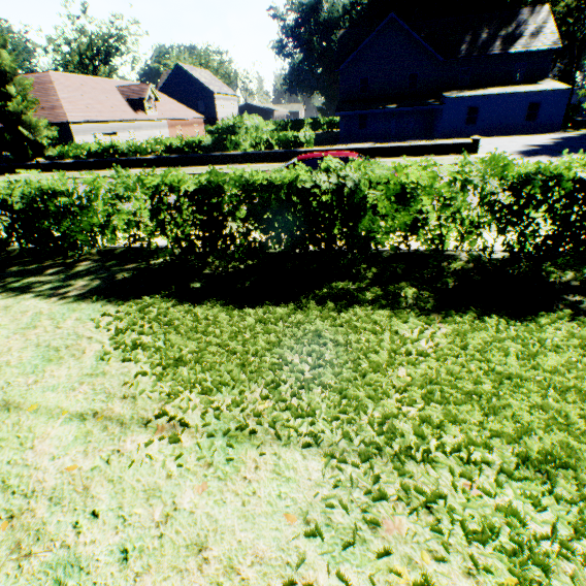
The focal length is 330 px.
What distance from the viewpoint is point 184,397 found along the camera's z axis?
11.6ft

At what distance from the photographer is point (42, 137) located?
2474 cm

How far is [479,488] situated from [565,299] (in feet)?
12.1

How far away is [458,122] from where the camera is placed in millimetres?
30690

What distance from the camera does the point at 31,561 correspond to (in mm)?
2317

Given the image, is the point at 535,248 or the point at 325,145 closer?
the point at 535,248

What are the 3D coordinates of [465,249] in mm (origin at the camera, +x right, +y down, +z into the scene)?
(3311, -845, 6297)

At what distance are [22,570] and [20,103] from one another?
3246 cm

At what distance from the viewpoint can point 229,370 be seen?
12.5ft

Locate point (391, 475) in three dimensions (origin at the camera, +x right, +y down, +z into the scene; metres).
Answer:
(0.77, 1.43, 2.64)

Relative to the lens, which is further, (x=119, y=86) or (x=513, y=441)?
(x=119, y=86)

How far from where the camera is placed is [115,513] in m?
2.56

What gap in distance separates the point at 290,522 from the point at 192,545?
2.26ft

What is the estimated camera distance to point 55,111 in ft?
89.6

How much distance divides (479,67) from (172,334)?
4138 centimetres

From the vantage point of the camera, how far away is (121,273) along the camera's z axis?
263 inches

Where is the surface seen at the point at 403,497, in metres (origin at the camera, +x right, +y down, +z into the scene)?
(0.81, 1.50, 2.47)

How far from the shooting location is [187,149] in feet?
74.0

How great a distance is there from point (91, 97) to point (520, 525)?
4144cm

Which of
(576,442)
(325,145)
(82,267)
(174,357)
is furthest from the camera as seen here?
(325,145)

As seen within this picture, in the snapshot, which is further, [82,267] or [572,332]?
[82,267]

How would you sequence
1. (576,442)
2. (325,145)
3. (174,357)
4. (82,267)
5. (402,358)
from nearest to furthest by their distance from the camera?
(576,442) → (402,358) → (174,357) → (82,267) → (325,145)

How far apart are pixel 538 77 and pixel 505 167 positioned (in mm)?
39342
